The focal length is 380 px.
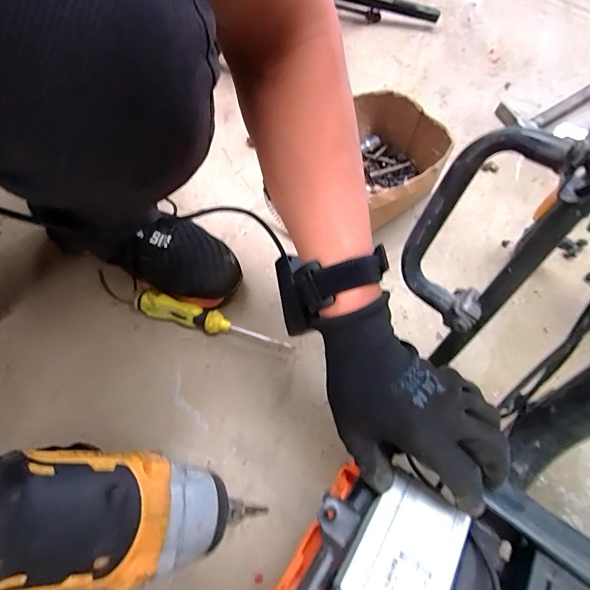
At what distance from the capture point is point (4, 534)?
0.148m

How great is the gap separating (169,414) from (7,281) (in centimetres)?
27.1

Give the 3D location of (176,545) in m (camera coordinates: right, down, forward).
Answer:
(-0.061, 0.129, 0.193)

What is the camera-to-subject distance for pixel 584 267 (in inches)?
21.36

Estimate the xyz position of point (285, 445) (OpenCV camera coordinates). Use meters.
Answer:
(-0.011, 0.173, 0.433)

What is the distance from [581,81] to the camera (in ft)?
2.288

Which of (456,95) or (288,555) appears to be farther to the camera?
(456,95)

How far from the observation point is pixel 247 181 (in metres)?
0.582

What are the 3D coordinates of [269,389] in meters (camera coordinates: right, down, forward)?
(-0.031, 0.114, 0.455)

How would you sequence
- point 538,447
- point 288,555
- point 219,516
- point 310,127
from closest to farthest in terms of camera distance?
point 219,516
point 310,127
point 538,447
point 288,555

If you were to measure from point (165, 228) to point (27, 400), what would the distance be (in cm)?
25.3

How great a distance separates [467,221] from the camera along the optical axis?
576 millimetres

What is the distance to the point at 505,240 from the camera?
563mm

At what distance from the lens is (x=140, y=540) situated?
18.1cm

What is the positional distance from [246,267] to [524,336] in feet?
1.263

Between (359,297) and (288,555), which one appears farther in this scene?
(288,555)

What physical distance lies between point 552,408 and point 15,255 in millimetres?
616

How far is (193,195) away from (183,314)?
0.208 meters

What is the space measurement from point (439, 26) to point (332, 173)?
77.8cm

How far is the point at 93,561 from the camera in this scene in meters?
0.168

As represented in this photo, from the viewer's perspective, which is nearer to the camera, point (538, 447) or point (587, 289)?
point (538, 447)

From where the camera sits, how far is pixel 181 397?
0.447m

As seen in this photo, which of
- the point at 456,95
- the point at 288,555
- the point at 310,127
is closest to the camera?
the point at 310,127
